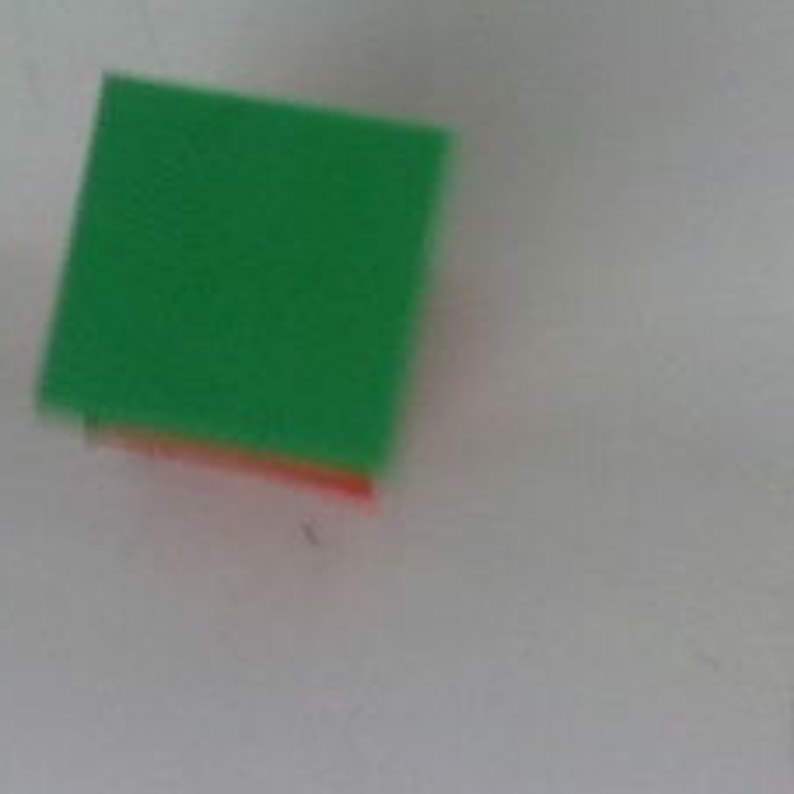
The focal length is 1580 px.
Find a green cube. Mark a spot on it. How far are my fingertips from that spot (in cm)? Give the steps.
Where the fingertips would meet: at (326, 614), depth: about 11.9 cm
Green cube: at (243, 288), depth: about 21.7 cm
Forward = object depth - fingertip depth = 21.7 - 11.9 = 9.8 cm
Right of the fingertips: about -0.6 cm
Down from the fingertips: about -1.8 cm
Total distance = sqrt(forward^2 + right^2 + down^2) = sqrt(9.8^2 + (-0.6)^2 + (-1.8)^2) = 10.0 cm
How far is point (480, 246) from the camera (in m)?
0.318
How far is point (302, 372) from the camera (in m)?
0.215
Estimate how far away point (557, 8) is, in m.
0.324
